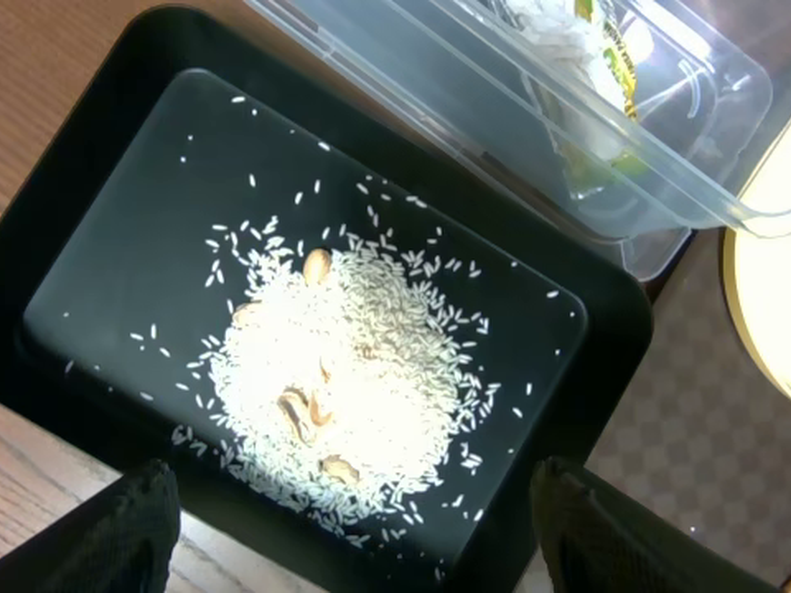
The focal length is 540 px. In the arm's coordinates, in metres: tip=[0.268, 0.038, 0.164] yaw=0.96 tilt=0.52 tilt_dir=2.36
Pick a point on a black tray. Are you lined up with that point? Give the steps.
Black tray: at (89, 269)
Going straight down, the gripper lands at: (316, 386)
Offset right in the picture ≈ -0.111 m
Offset up in the picture ≈ 0.056 m
Picture right, in the arm's axes = (cos(yaw), sin(yaw)) = (cos(0.96), sin(0.96)) = (0.574, 0.819)
Picture up, in the arm's axes = (-sin(yaw), cos(yaw)) = (-0.819, 0.574)
Move = offset right × picture right + offset up × picture up = -0.111 × (0.574, 0.819) + 0.056 × (-0.819, 0.574) = (-0.110, -0.059) m
Target = tip + move = (0.268, 0.038) + (-0.110, -0.059) = (0.158, -0.021) m
Distance to move = √((-0.110)² + (-0.059)²) = 0.125 m
Lined up (within 0.02 m)? 0.125 ≥ 0.02, so no
